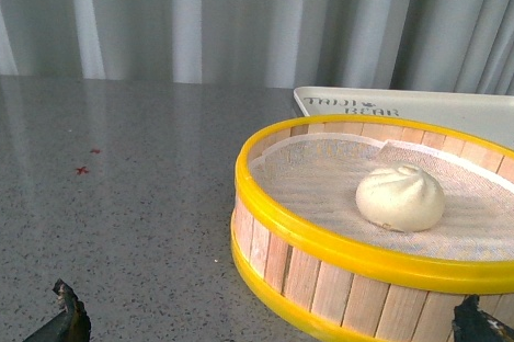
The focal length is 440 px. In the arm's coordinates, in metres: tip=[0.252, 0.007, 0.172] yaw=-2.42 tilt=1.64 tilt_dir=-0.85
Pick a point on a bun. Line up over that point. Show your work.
Bun: pixel (401, 196)
Going straight down, the gripper lands: below the picture
Offset right in the picture ≈ 0.106 m
Offset up in the picture ≈ 0.182 m
Picture right, in the arm's axes = (cos(yaw), sin(yaw)) = (cos(-2.42), sin(-2.42)) = (-0.751, -0.661)
Picture up, in the arm's axes = (-sin(yaw), cos(yaw)) = (0.661, -0.751)
Move = offset right × picture right + offset up × picture up = 0.106 × (-0.751, -0.661) + 0.182 × (0.661, -0.751) = (0.041, -0.207) m
New position = tip + move = (0.252, 0.007) + (0.041, -0.207) = (0.293, -0.200) m
Distance to move = √(0.041² + (-0.207)²) = 0.211 m
Lined up before the move (within 0.02 m)? 0.211 ≥ 0.02, so no
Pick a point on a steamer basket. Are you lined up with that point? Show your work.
Steamer basket: pixel (351, 285)
Going straight down, the gripper lands: below the picture
Offset right in the picture ≈ 0.055 m
Offset up in the picture ≈ 0.103 m
Picture right, in the arm's axes = (cos(yaw), sin(yaw)) = (cos(-2.42), sin(-2.42)) = (-0.751, -0.661)
Picture up, in the arm's axes = (-sin(yaw), cos(yaw)) = (0.661, -0.751)
Move = offset right × picture right + offset up × picture up = 0.055 × (-0.751, -0.661) + 0.103 × (0.661, -0.751) = (0.027, -0.114) m
New position = tip + move = (0.252, 0.007) + (0.027, -0.114) = (0.279, -0.107) m
Distance to move = √(0.027² + (-0.114)²) = 0.117 m
Lined up (within 0.02 m)? 0.117 ≥ 0.02, so no
